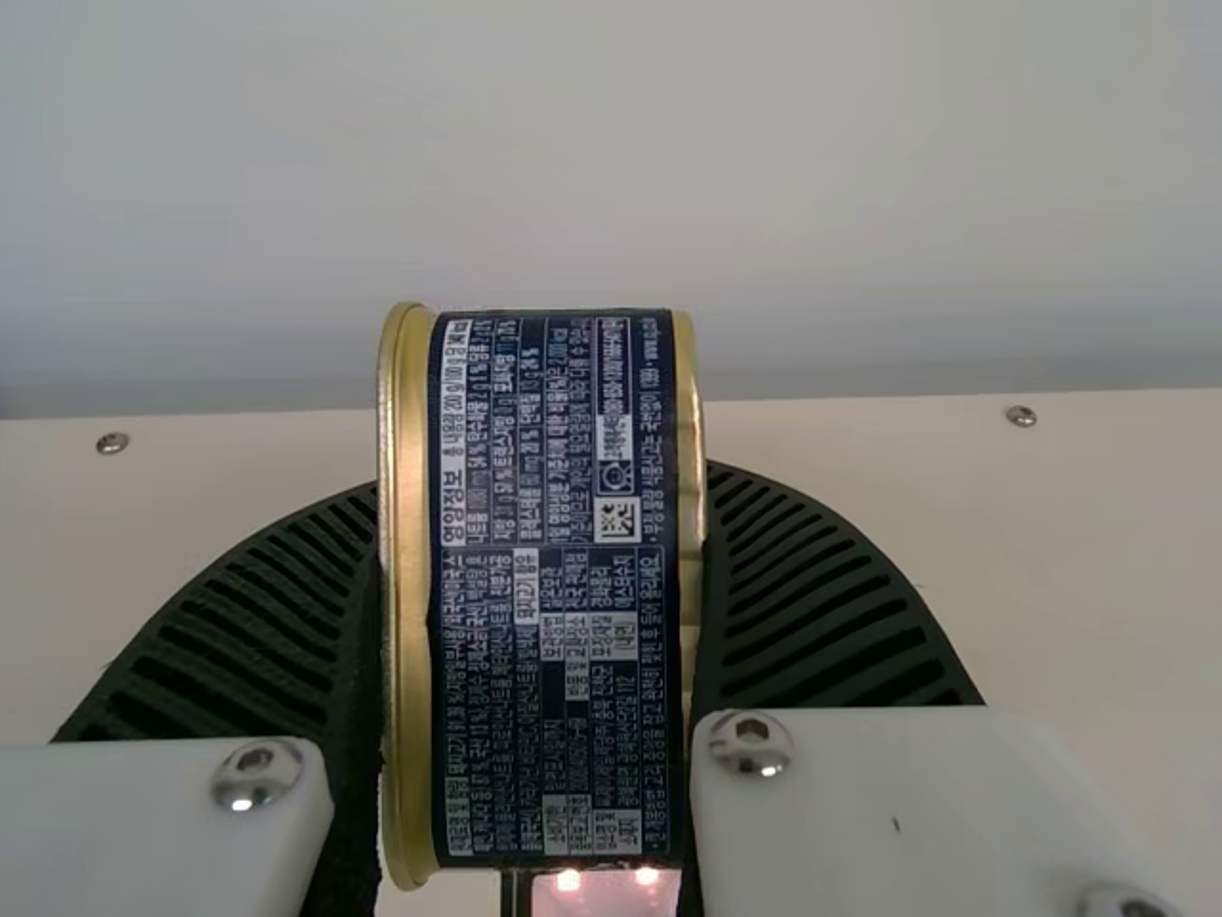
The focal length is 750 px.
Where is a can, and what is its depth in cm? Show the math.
Location: (554, 595)
Edges: (542, 312), (542, 872)
Apparent span = 872 - 312 = 560 px
Real span ≈ 7.7 cm
Depth = focal length * real span / apparent span = 750 * 7.7 / 560 = 10.3 cm
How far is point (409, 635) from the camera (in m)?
0.100
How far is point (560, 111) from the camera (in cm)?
31.6
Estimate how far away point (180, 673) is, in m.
0.080
